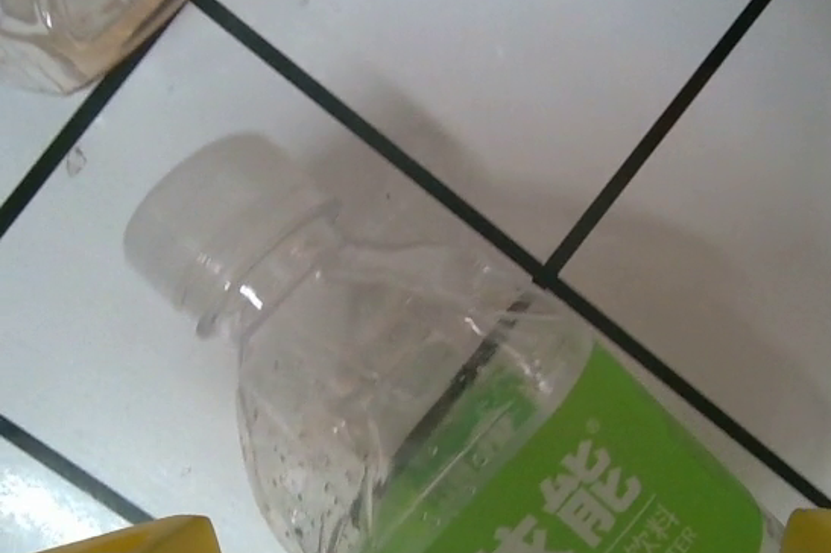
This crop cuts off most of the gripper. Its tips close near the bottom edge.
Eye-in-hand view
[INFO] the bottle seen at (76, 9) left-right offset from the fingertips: 8.8 cm left
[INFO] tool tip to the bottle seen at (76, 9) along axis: 7.3 cm
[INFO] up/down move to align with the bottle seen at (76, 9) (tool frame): 7.6 cm up
